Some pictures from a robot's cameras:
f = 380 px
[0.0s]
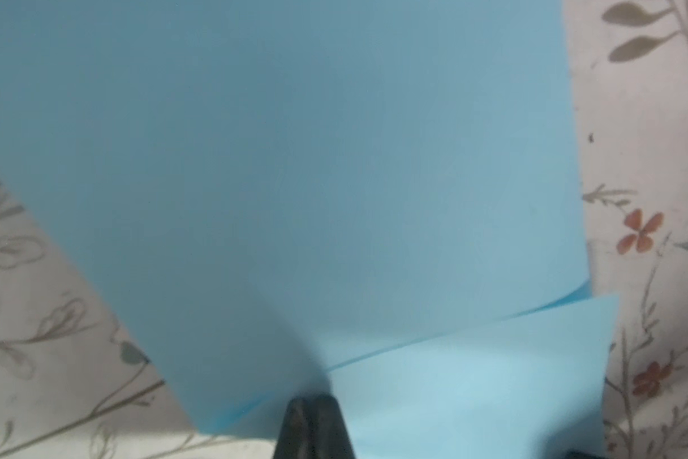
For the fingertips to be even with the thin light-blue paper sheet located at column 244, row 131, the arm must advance 10 mm.
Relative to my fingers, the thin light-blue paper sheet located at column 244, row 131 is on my left.
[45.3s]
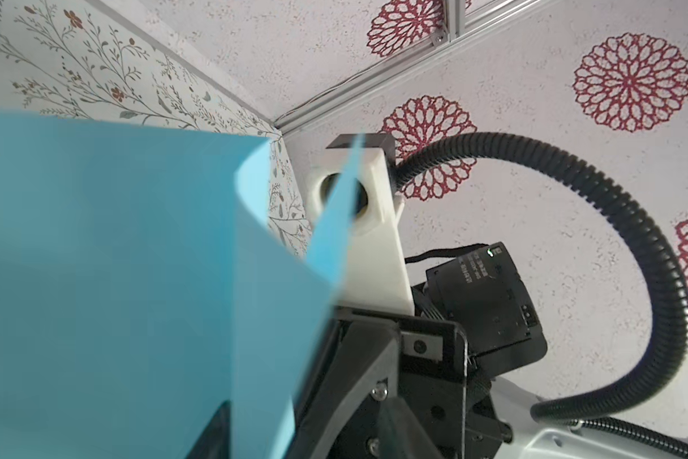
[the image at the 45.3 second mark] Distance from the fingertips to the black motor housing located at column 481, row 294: 164 mm.
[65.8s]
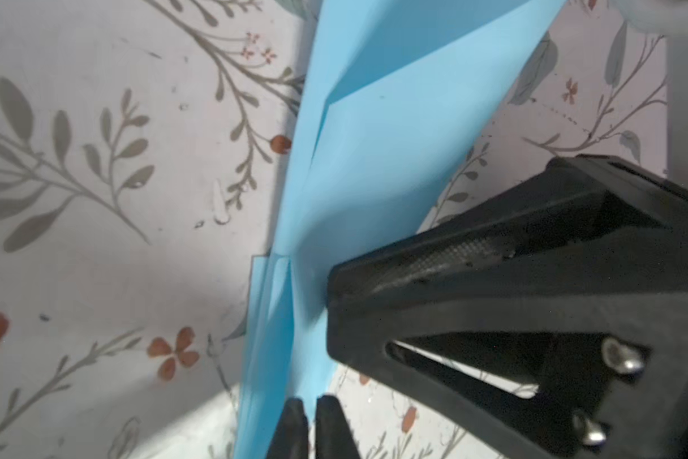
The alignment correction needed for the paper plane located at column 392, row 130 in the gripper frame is 24 mm to the right and 55 mm up.
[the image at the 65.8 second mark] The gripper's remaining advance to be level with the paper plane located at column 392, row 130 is 49 mm.
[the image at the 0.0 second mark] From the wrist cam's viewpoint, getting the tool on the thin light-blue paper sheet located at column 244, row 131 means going up.
